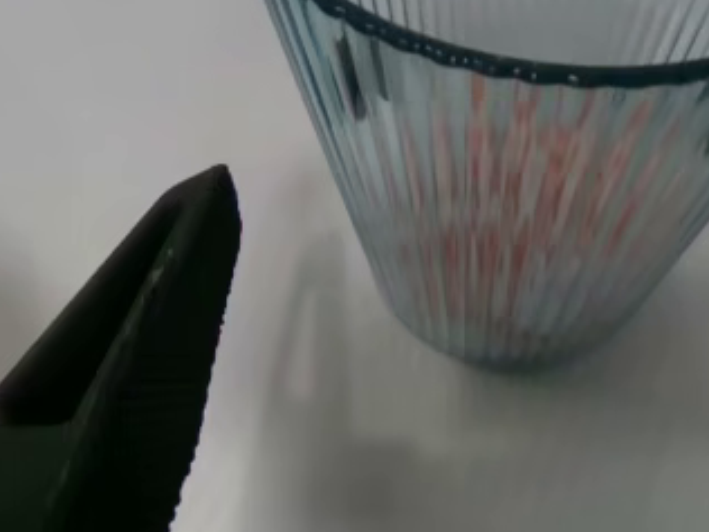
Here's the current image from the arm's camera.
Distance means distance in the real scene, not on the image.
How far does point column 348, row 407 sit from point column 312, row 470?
About 0.6 in
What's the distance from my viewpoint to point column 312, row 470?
About 6.4 in
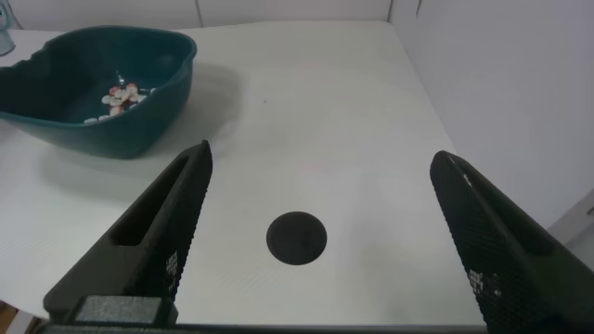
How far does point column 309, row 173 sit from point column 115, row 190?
About 8.7 in
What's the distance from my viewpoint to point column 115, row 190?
About 13.3 in
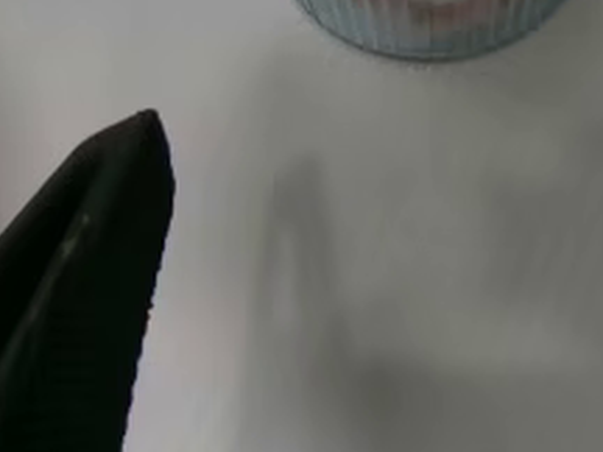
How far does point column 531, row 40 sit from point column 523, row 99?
About 0.6 in
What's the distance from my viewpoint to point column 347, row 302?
About 7.2 in
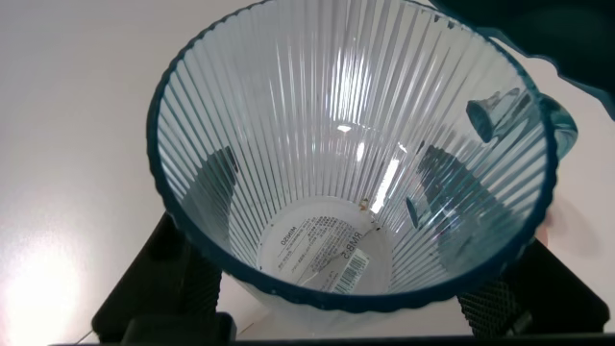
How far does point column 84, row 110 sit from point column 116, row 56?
About 2.9 in
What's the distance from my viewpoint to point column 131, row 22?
About 13.6 in
